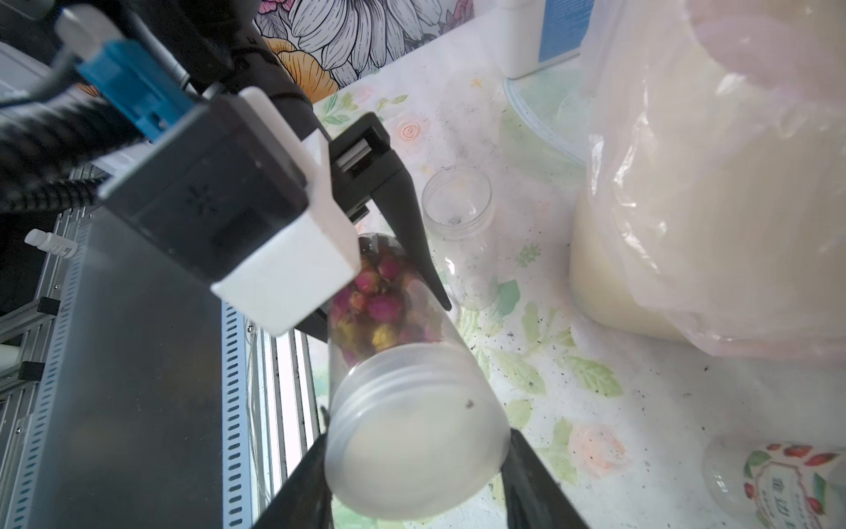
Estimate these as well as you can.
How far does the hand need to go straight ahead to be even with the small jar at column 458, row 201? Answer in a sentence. The small jar at column 458, row 201 lies ahead of the gripper tips, along the gripper axis, by 0.147 m.
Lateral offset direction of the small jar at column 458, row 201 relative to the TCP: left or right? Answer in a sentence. For alignment with the small jar at column 458, row 201, the direction of travel is right.
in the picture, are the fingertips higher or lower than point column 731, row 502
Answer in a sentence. In the picture, the fingertips appear higher than point column 731, row 502.
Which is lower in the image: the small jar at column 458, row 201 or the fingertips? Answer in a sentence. In the image, the fingertips appear lower than the small jar at column 458, row 201.
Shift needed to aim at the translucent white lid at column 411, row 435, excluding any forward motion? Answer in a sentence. The sideways and vertical offset from the gripper's axis to the translucent white lid at column 411, row 435 is 0.001 m to the left and 0.018 m up.
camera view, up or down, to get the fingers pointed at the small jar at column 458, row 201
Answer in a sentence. Judging by the wrist camera, the tool tip reaches alignment with the small jar at column 458, row 201 by moving up.
